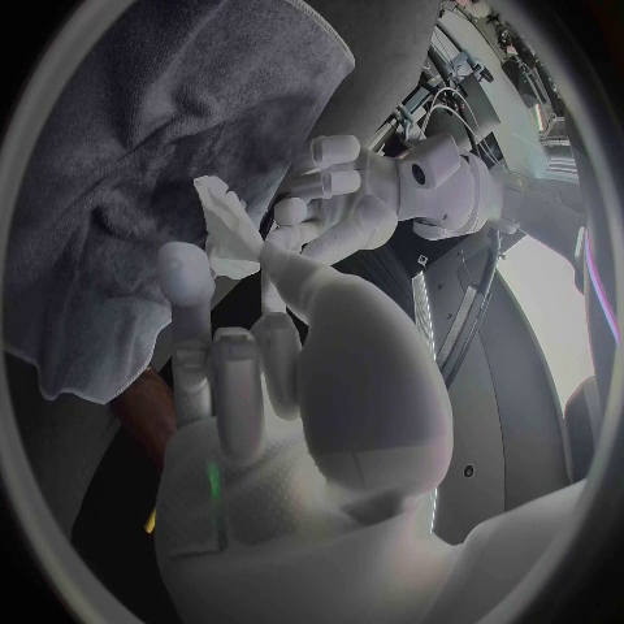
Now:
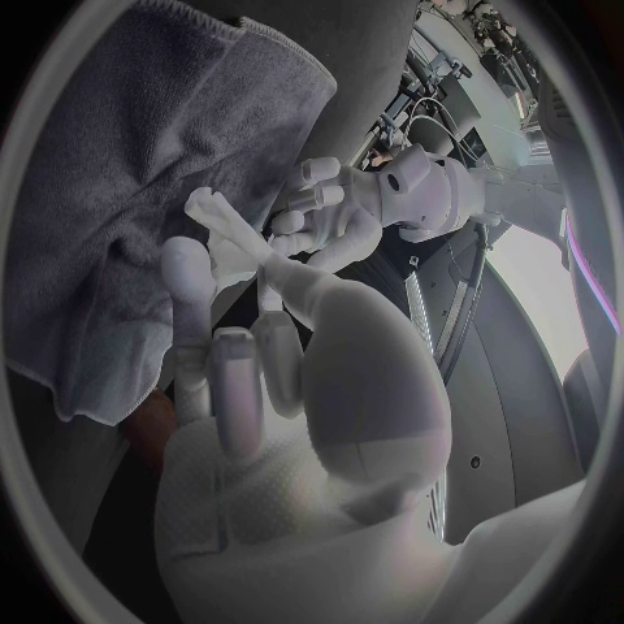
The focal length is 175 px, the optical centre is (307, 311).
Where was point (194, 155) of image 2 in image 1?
[187, 116]
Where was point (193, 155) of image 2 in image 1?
[186, 116]
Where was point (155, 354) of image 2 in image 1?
[147, 333]
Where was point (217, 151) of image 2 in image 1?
[214, 113]
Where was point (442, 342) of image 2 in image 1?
[446, 347]
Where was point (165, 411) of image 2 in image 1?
[157, 392]
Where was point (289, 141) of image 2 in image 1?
[299, 115]
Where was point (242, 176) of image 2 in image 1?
[245, 147]
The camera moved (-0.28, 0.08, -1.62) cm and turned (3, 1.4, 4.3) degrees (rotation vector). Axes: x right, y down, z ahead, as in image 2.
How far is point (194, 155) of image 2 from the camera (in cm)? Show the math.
Match in image 1: (187, 116)
Lens distortion: too large to triangulate
Depth ≈ 7.4 cm
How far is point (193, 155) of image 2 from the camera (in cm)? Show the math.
Match in image 1: (186, 116)
Lens distortion: too large to triangulate
Depth ≈ 7.3 cm
